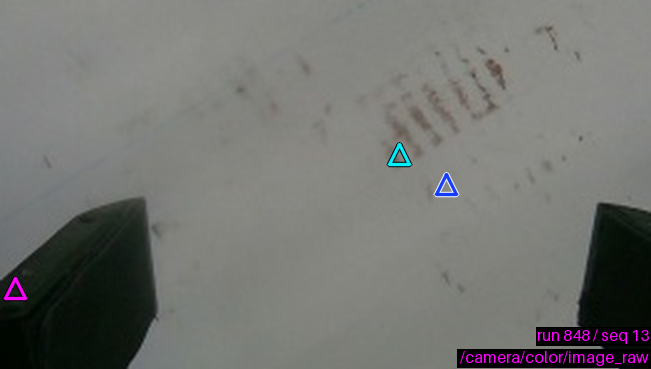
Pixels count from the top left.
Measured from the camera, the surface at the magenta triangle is 6.8 centimeters away.
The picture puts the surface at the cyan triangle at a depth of 26.4 centimeters.
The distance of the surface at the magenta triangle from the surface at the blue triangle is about 22.4 centimeters.
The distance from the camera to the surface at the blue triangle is 26.9 centimeters.
